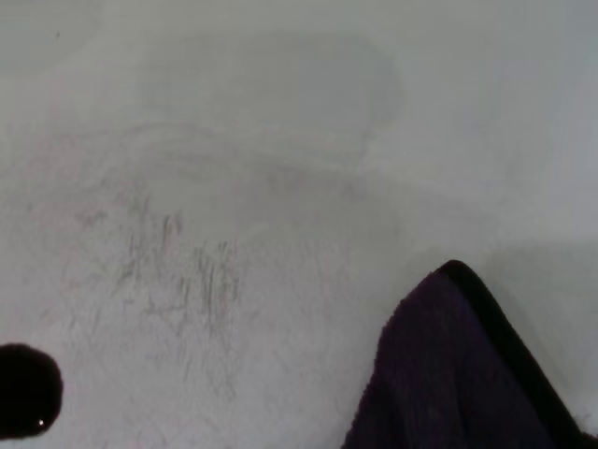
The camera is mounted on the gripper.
i need the depth for the point at (506, 110) 21.1 centimeters.
Looking at this photo, what's the depth of the point at (300, 150)? 21.0 centimeters.
Camera-wise, the point at (574, 290) or the point at (255, 44), which is closer? The point at (574, 290).
